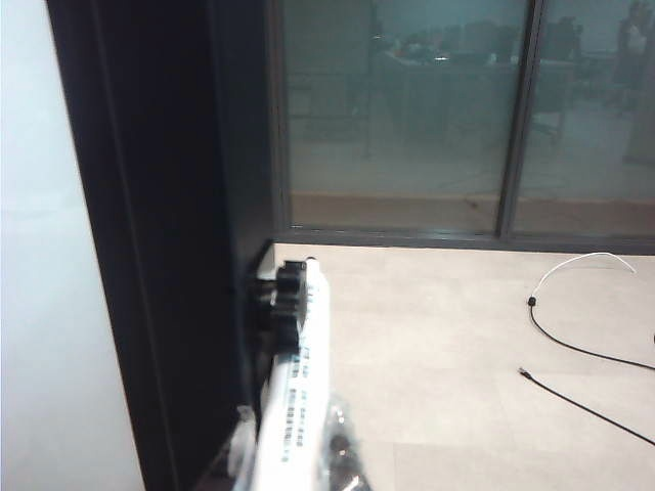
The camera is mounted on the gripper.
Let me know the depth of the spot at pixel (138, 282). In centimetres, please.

about 9.6 centimetres

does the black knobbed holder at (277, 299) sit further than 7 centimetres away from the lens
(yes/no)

yes

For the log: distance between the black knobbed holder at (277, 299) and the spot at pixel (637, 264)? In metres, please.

about 2.460 metres

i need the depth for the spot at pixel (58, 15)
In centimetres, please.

about 8.1 centimetres

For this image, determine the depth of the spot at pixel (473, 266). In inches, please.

about 82.0 inches

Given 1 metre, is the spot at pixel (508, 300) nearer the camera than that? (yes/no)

no

